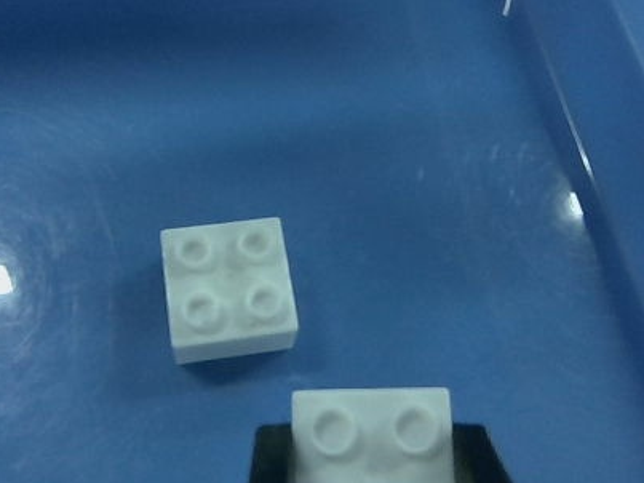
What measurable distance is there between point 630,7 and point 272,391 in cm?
16.2

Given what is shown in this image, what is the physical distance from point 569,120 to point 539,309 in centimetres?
6.9

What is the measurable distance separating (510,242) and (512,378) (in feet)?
0.137

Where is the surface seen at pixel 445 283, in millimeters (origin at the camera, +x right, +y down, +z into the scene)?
(36, 12, 219)

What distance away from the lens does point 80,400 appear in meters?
0.195

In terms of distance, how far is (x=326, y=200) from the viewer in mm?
225

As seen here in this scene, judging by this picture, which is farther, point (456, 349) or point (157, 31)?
point (157, 31)

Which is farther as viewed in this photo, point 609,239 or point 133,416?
point 609,239

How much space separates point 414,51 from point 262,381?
0.403ft

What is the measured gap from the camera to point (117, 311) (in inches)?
8.06

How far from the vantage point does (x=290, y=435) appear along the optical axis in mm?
154

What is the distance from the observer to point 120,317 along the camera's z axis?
20.4cm

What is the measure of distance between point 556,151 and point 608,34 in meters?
0.040

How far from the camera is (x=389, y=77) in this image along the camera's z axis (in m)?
0.244

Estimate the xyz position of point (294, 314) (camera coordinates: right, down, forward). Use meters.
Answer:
(-0.007, 0.019, 0.190)

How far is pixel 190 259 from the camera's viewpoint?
0.627ft

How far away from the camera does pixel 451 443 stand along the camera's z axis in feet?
0.485

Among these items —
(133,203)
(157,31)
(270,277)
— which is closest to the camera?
(270,277)

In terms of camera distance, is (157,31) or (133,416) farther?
(157,31)

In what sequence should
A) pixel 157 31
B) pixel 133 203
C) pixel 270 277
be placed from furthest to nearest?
1. pixel 157 31
2. pixel 133 203
3. pixel 270 277

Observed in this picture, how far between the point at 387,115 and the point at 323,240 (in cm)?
4.9

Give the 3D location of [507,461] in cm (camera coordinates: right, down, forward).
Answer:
(5.0, 5.9, 20.2)

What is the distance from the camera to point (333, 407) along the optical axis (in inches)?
5.88
